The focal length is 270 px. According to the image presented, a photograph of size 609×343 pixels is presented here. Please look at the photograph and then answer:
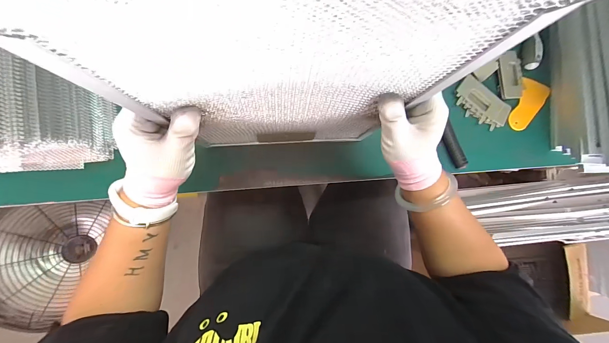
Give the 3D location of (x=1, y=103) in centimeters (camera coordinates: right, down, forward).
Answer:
(-28.8, -6.4, 25.7)

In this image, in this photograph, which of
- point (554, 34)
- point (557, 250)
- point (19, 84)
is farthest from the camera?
point (557, 250)

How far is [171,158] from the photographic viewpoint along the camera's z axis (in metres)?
0.26

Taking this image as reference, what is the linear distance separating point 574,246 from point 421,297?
100.0 cm

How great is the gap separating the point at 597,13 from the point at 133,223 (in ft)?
2.19

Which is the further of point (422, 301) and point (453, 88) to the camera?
point (453, 88)

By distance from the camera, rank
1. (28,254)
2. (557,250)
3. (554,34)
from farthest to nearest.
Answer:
1. (557,250)
2. (28,254)
3. (554,34)

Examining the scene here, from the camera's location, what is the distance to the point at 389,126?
10.72 inches

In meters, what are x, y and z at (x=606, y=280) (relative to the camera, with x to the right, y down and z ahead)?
(1.322, 0.474, 1.181)

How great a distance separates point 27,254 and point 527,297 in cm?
110.2

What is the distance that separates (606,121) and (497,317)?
0.36 m

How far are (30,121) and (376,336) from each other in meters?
0.40

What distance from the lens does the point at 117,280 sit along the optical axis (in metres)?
0.30

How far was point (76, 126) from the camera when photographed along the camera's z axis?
34.4 centimetres

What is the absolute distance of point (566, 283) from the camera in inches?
33.80

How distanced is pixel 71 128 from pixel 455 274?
52.0 centimetres

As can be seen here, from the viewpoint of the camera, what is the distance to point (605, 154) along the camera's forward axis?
15.78 inches

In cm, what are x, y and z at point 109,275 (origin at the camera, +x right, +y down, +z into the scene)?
(-21.7, 11.5, 30.0)

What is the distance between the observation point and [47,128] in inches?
11.94

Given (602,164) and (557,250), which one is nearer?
(602,164)

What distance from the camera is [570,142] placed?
457 mm

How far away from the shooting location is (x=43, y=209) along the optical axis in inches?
29.79

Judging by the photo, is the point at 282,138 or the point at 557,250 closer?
the point at 282,138
